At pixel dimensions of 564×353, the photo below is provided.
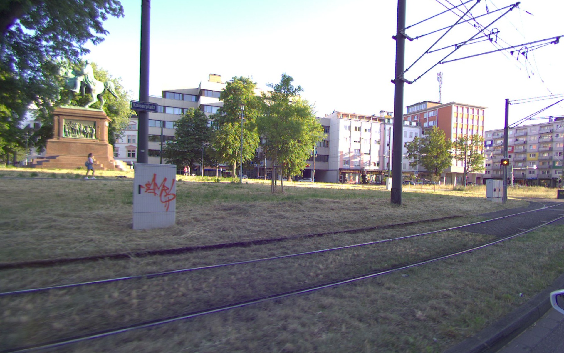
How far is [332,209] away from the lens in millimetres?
9144

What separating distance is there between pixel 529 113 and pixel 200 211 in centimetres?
2420

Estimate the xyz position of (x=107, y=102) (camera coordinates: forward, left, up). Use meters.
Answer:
(44.48, 27.23, 11.28)

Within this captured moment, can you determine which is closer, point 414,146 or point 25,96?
point 25,96

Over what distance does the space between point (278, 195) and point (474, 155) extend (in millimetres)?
78849

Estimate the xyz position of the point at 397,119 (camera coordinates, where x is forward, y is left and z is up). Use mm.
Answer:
(11691, -4589, 2289)

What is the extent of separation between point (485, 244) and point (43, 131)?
52160 mm

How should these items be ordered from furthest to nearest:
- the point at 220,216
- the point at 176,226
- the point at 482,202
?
the point at 482,202 → the point at 220,216 → the point at 176,226

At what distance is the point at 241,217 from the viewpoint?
697 centimetres

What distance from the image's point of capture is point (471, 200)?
15.4m

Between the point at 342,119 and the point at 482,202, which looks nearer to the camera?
the point at 482,202

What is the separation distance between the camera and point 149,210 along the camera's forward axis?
627 centimetres

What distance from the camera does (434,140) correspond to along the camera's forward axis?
70218 millimetres

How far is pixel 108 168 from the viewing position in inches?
1037

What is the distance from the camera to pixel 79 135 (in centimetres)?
2825

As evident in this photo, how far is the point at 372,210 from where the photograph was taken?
9477 mm

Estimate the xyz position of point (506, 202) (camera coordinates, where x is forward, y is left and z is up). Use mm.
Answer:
(17224, -13247, -1342)

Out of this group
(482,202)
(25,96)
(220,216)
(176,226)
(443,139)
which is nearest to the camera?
(176,226)

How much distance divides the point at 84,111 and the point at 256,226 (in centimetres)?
2989

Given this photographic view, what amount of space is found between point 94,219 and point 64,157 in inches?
1033

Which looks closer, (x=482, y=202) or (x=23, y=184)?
(x=23, y=184)

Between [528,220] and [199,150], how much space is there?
50.3 m

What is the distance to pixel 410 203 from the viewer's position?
38.2 feet
